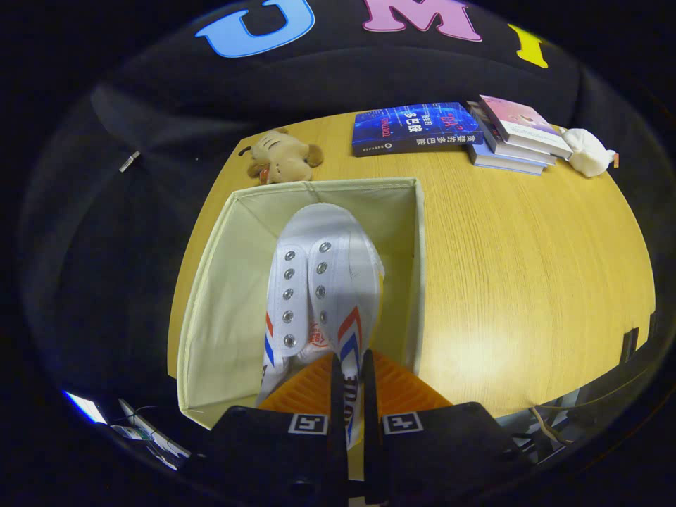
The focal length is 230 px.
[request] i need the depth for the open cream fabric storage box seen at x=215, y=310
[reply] Estimated at 213 mm.
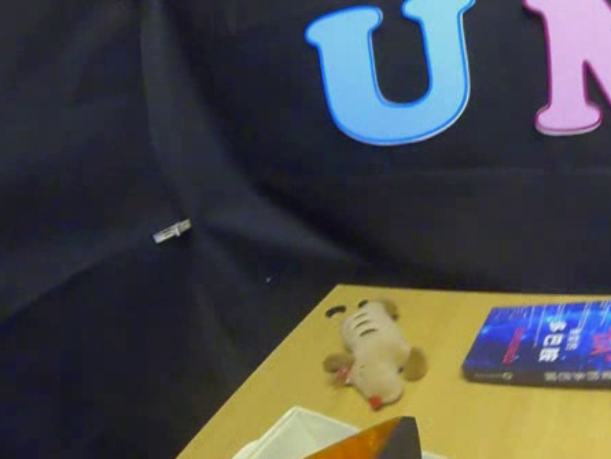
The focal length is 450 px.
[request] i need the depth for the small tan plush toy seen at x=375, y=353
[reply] Estimated at 687 mm.
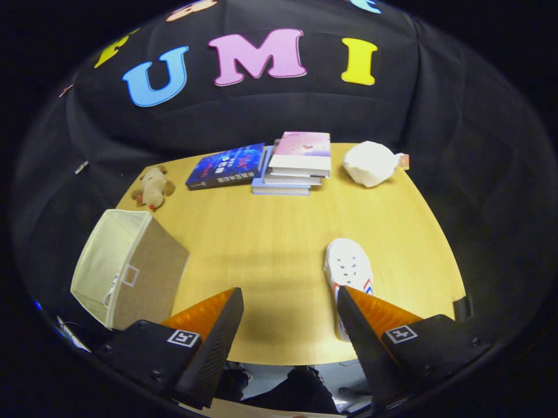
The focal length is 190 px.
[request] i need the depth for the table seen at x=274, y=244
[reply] Estimated at 433 mm.
